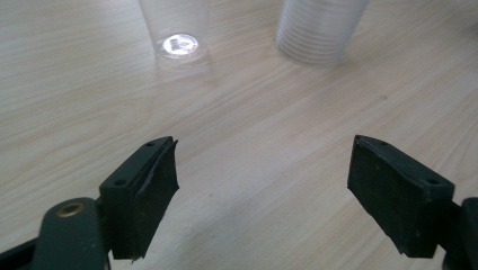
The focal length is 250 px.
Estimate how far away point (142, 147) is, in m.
0.087
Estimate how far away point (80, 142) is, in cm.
16.3
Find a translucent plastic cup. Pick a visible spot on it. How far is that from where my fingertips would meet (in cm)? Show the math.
Where the fingertips would meet: at (260, 151), depth ≈ 11.4 cm
Translucent plastic cup: at (175, 17), depth ≈ 18.5 cm
Forward = object depth - fingertip depth = 18.5 - 11.4 = 7.1 cm
Right of the fingertips ≈ -5.8 cm
Down from the fingertips ≈ -9.7 cm
Total distance = √(forward² + right² + down²) = √(7.1² + (-5.8)² + (-9.7)²) = 13.3 cm
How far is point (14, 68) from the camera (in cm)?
19.6
